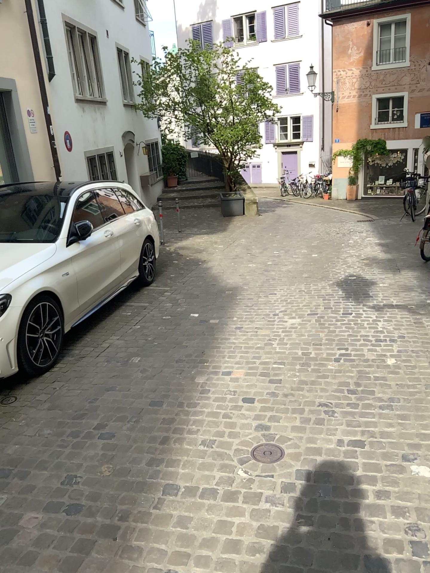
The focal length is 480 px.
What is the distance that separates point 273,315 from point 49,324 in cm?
216

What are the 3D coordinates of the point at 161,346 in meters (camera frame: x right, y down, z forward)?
(-0.48, 0.60, 4.30)

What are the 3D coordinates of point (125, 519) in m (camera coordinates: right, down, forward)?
(-0.41, 1.10, 2.20)

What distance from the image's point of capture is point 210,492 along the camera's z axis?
2328mm

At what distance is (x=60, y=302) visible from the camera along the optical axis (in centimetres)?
421

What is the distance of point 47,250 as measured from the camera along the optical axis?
14.7ft

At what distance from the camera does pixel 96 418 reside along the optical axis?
311cm

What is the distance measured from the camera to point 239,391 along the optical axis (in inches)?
131

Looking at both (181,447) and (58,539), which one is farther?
(181,447)

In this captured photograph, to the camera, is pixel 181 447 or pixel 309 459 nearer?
pixel 309 459

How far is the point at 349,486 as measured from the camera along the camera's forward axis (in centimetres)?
230

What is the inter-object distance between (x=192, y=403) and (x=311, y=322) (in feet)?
5.78

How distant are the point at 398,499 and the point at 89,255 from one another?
3.54 metres

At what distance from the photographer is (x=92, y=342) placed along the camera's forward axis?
4.55 meters

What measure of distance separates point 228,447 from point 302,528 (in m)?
0.70

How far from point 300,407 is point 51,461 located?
1527 millimetres

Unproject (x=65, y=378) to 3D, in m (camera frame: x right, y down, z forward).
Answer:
(-1.17, 0.77, 3.76)

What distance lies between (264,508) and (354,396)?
1191mm

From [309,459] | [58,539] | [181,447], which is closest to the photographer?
[58,539]

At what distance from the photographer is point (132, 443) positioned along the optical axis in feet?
9.18

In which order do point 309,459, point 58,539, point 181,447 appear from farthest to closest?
point 181,447 > point 309,459 > point 58,539

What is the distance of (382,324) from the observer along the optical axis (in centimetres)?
432
